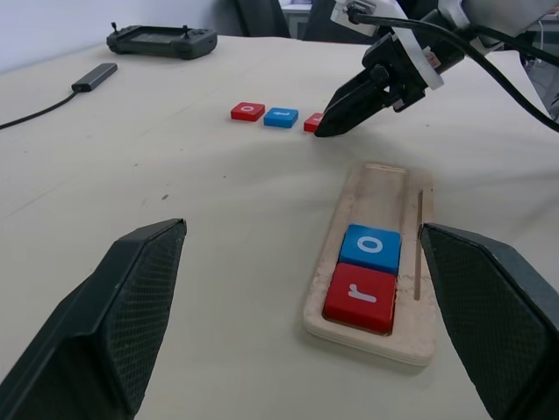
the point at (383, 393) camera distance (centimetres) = 13.9
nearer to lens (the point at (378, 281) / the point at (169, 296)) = point at (169, 296)
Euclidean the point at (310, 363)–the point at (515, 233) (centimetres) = 15.9
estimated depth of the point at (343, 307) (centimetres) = 15.8
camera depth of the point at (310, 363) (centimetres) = 15.1
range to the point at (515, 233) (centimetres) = 21.6
